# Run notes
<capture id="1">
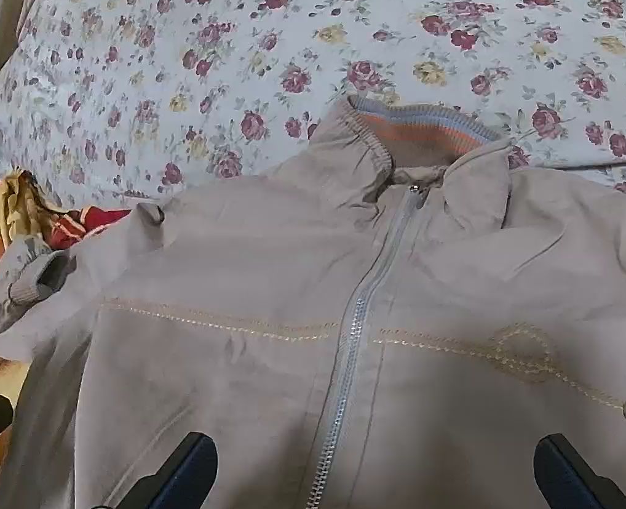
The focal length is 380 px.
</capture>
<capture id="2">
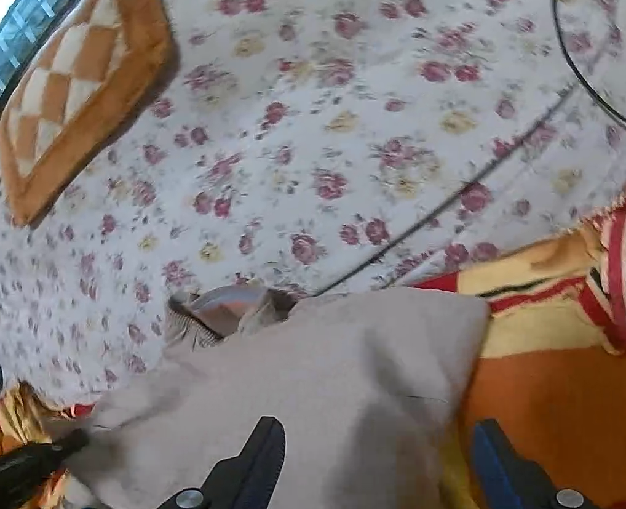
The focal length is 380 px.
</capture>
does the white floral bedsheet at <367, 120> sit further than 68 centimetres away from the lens Nope
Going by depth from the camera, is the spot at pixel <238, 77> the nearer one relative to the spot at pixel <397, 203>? Nope
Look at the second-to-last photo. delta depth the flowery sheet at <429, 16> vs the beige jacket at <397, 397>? About 13.0 centimetres further away.
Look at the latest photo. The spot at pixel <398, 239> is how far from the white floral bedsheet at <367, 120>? They're about 11.0 centimetres apart.
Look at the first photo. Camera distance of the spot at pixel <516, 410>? Looks like 13.6 centimetres.
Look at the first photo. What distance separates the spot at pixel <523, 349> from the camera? Roughly 15.9 centimetres.
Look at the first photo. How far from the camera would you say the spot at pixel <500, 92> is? I'd say 26.7 centimetres.
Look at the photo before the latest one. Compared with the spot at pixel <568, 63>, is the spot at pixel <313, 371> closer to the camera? Yep
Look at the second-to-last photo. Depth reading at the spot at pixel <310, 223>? About 29.2 centimetres.
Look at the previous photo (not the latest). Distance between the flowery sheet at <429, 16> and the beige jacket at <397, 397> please About 32.2 centimetres, straight-line.
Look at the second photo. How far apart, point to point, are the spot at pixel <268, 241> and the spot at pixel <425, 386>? I get 20.5 centimetres.
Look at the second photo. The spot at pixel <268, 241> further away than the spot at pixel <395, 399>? Yep
